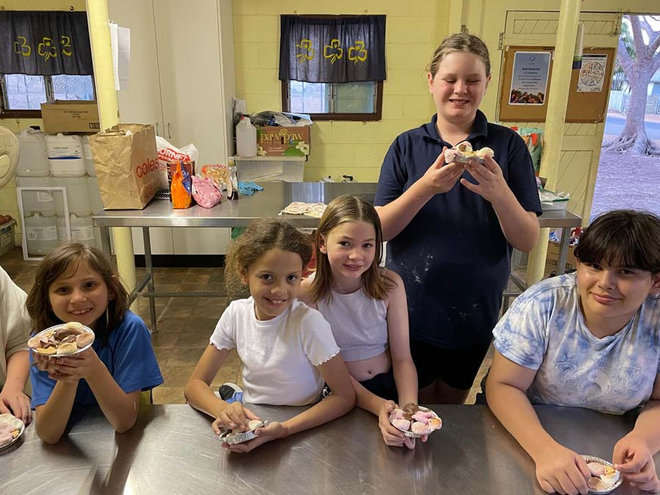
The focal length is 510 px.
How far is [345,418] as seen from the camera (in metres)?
1.19

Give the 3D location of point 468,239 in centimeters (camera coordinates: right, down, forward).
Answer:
(39, -2, 146)

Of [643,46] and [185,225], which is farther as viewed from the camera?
[643,46]

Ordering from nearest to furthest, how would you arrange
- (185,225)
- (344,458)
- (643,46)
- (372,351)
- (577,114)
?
(344,458) < (372,351) < (185,225) < (577,114) < (643,46)

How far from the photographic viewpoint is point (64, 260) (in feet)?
3.97

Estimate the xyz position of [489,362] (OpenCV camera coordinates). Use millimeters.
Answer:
(968, 698, 3100)

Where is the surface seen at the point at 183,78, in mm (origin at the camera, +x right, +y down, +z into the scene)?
(-1202, -1391, 4211)

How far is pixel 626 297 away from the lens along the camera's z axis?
1080 mm

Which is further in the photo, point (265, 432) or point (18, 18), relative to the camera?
point (18, 18)

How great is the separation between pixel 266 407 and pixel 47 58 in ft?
15.4

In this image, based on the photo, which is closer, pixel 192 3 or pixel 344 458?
pixel 344 458

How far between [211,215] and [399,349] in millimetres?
1551

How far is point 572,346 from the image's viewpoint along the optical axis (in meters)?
1.17

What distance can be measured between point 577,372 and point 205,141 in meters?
3.76

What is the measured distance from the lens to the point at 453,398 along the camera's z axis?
1617 mm

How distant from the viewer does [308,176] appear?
5.03 meters

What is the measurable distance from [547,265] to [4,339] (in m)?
4.30

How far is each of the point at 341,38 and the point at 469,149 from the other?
368cm

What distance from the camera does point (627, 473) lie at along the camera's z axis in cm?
99

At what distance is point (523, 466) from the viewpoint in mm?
1040

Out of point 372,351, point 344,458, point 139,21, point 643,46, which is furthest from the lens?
point 643,46

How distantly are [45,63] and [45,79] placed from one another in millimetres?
214

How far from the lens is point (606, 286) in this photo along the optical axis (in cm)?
108
